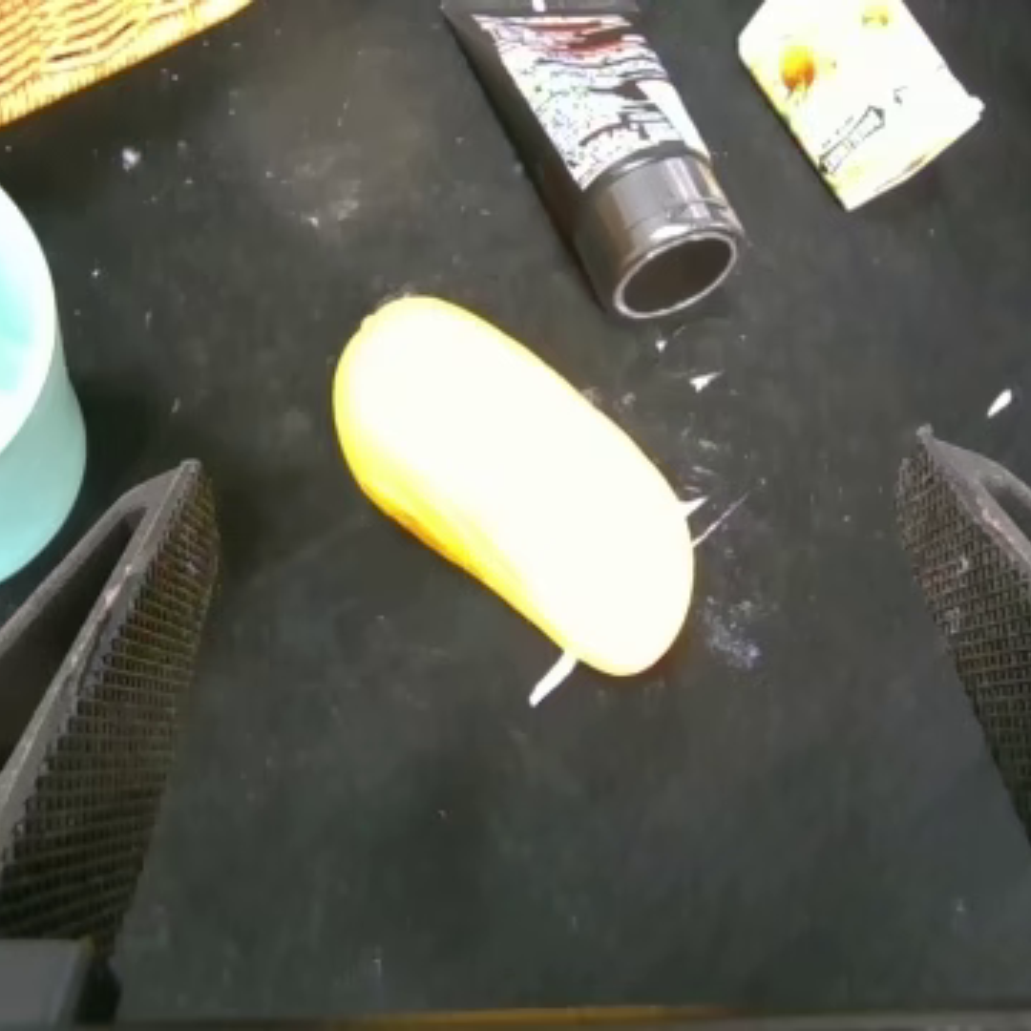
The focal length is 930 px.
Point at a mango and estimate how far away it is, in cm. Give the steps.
Location: (514, 516)
Edge pixels: (345, 347), (688, 605)
Size in the image = √((688 − 345)² + (605 − 347)²) = 429 px
Actual size ≈ 11.6 cm
Depth = focal length × actual size / size in the image = 930 × 11.6 / 429 = 25.1 cm
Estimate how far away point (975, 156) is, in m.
0.38
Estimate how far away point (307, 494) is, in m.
0.27
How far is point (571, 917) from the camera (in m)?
0.25
